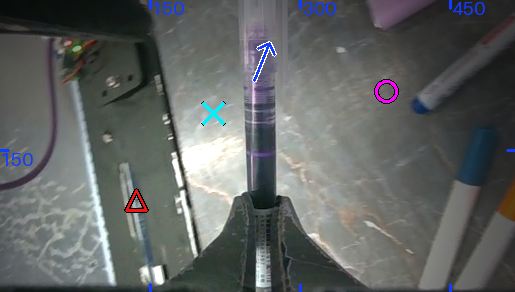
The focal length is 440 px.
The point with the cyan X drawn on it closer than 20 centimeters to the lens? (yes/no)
no
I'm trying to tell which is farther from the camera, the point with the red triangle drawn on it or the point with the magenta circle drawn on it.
point with the red triangle drawn on it
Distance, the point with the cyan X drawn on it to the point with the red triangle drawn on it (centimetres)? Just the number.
12.0
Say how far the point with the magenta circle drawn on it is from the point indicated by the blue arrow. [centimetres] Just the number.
15.1
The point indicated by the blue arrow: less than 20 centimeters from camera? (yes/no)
yes
